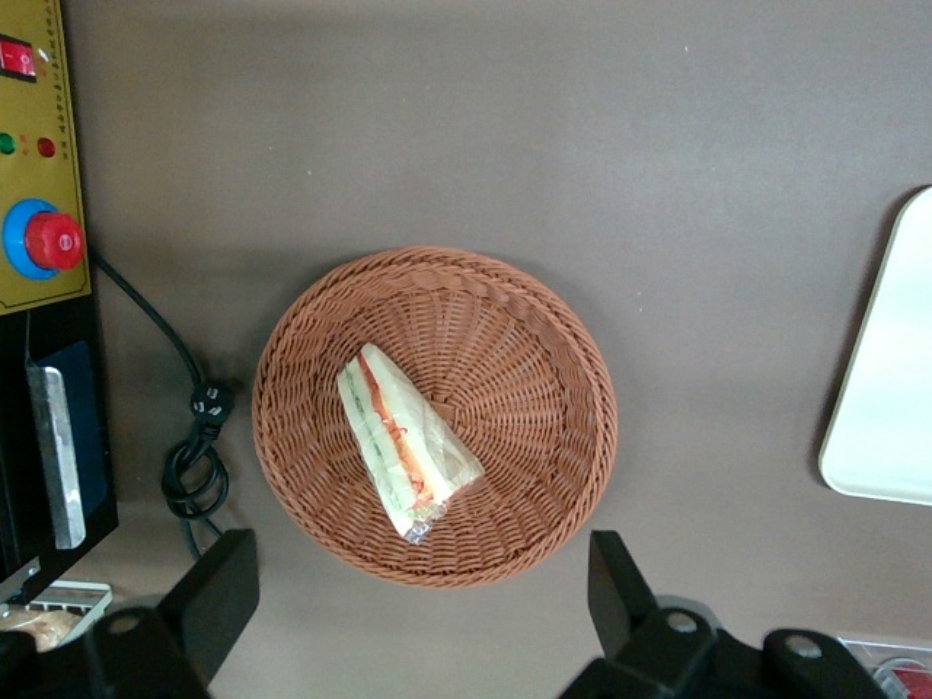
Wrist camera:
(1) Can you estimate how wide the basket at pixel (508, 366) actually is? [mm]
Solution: 291
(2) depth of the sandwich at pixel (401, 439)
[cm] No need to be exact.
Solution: 41
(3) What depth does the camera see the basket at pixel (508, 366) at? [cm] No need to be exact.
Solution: 48
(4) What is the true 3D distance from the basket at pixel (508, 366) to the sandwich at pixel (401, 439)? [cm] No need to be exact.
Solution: 12
